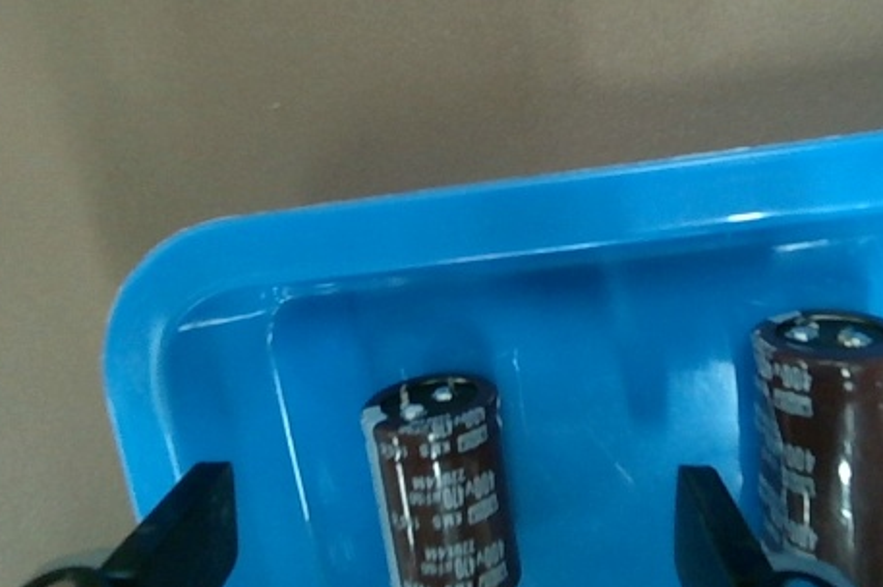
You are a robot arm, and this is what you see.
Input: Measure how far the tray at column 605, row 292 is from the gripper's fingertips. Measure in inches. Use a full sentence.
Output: Measured from the fingertips, the tray at column 605, row 292 is 2.3 in away.
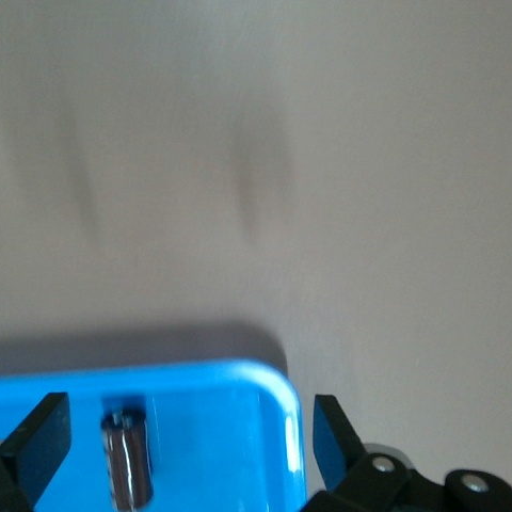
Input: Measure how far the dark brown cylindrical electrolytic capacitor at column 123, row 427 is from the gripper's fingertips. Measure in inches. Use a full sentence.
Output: Measured from the fingertips, the dark brown cylindrical electrolytic capacitor at column 123, row 427 is 4.5 in away.
